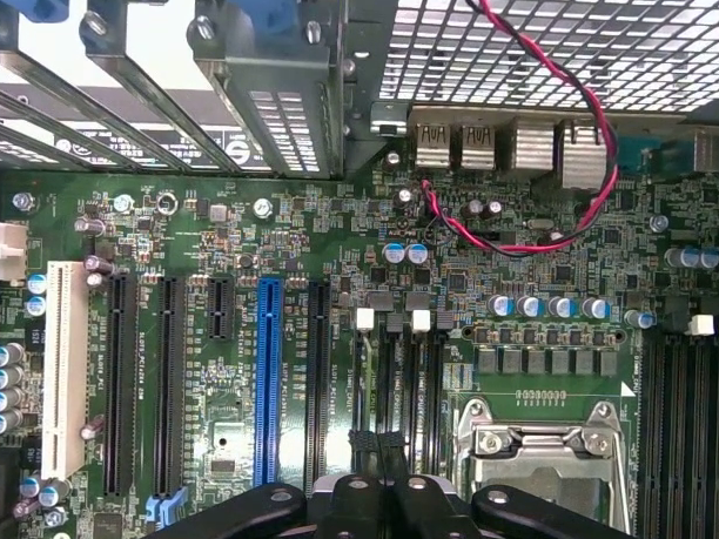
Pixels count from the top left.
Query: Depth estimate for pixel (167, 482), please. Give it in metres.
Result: 0.188
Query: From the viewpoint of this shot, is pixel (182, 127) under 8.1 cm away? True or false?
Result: false
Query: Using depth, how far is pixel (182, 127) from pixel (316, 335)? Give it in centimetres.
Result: 9.6
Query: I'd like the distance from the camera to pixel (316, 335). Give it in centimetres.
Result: 19.2
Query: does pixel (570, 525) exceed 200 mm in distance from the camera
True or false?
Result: false
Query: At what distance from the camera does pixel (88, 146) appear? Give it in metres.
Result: 0.157
